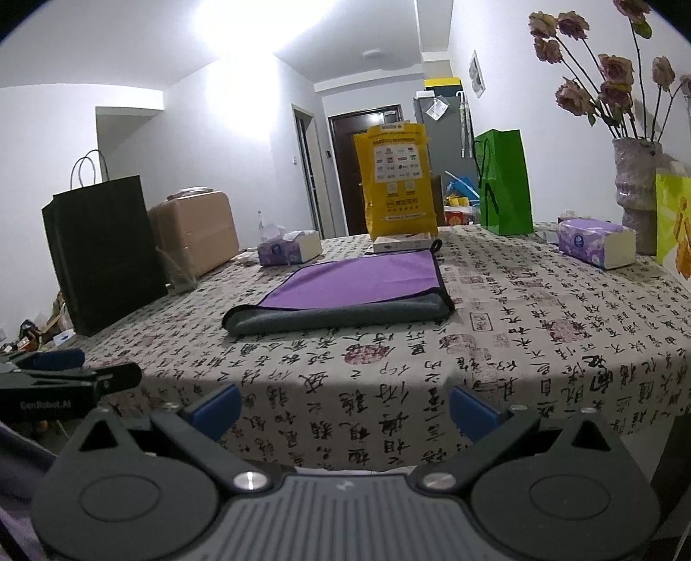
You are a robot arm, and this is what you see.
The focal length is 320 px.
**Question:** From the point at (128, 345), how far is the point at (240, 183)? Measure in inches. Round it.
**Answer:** They're about 119 inches apart.

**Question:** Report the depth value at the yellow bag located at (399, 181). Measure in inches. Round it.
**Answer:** Roughly 29 inches.

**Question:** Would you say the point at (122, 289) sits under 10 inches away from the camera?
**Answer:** No

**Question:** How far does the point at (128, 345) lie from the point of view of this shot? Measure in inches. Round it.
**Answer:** The camera is 18 inches from the point at (128, 345).

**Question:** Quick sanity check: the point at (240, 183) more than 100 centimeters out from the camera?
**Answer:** Yes

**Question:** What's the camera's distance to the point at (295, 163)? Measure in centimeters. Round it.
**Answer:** The point at (295, 163) sits about 343 centimeters away.

